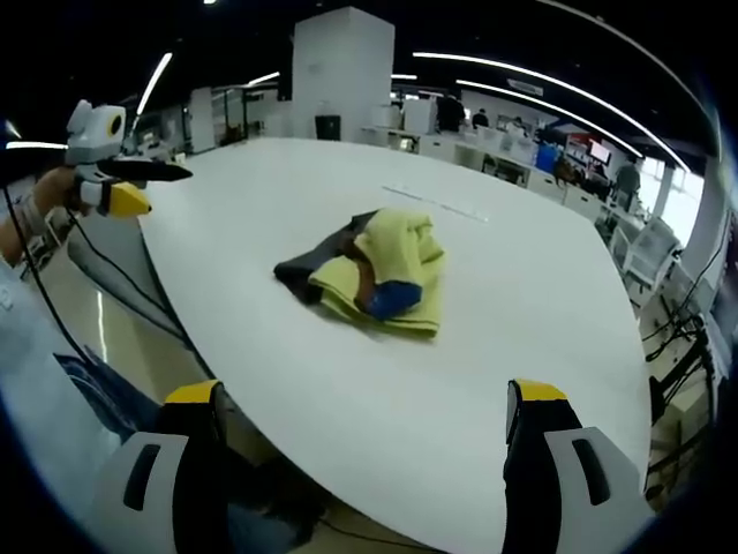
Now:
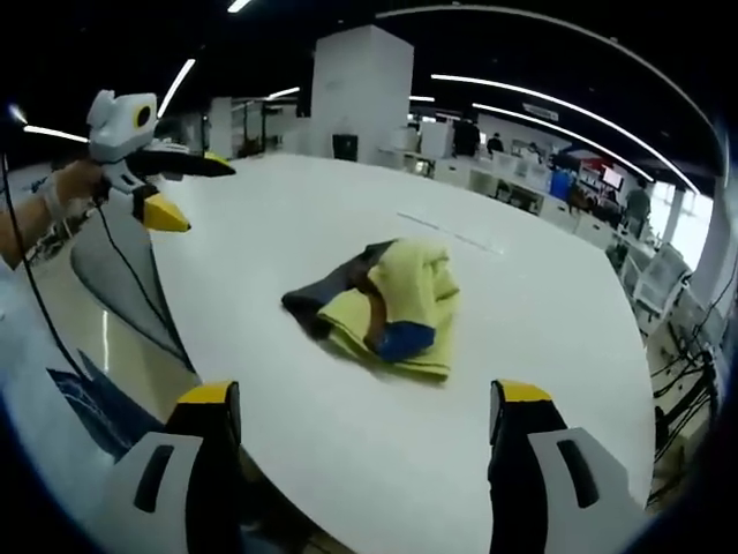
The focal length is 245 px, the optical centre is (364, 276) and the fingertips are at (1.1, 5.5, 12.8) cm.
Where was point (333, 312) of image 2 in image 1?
[323, 276]
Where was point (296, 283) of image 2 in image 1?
[287, 255]
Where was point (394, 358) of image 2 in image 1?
[384, 316]
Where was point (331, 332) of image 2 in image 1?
[322, 297]
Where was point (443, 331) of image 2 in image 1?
[430, 291]
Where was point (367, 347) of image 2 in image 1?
[357, 308]
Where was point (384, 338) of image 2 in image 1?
[373, 298]
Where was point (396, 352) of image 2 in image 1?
[385, 310]
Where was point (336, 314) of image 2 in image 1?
[326, 278]
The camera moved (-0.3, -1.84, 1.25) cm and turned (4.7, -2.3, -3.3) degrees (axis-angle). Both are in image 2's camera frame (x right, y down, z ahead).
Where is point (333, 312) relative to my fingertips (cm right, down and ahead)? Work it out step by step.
Same point in image 1: (323, 276)
Lens distortion: small
Without the rotation = (323, 276) rotated by (-4.7, 2.3, 3.3) degrees = (332, 294)
Shift in y = 294 - 312 = -18 px
Pixels from centre = 294 - 276 = 18 px
Depth = (focal length · move down - pixels from centre · move ahead) / shift = (245 · (-1.84) - 18 · 1.25) / (-18) = (-450.8 - 22.5) / (-18) = -473.3 / (-18) = 26.3 cm
Right of the camera = (x - centre x) · depth / focal length = (333 - 364) · 26.3 / 245 = -3.3 cm
Down from the camera = (y - centre y) · depth / focal length = (312 - 276) · 26.3 / 245 = 3.9 cm
From the fingertips = (right, down, depth) - fingertips = (-3.3, 3.9, 26.3) - (1.1, 5.5, 12.8) = (-4.4, -1.6, 13.5) cm
If I closed now, would that point be between the fingertips? no
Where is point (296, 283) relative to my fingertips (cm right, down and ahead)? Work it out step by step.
Same point in image 1: (287, 255)
Lens distortion: small
Without the rotation = (287, 255) rotated by (-4.7, 2.3, 3.3) degrees = (299, 271)
Shift in y = 271 - 283 = -12 px
Pixels from centre = 271 - 276 = -5 px
Depth = (focal length · move down - pixels from centre · move ahead) / shift = (245 · (-1.84) - (-5) · 1.25) / (-12) = (-450.8 - (-6.25)) / (-12) = -444.55 / (-12) = 37.0 cm
Right of the camera ≈ -10.6 cm
Down from the camera ≈ 1.0 cm
From the fingertips = (right, down, depth) - fingertips = (-10.6, 1.0, 37.0) - (1.1, 5.5, 12.8) = (-11.7, -4.5, 24.2) cm
If I closed now, would that point be between the fingertips? no
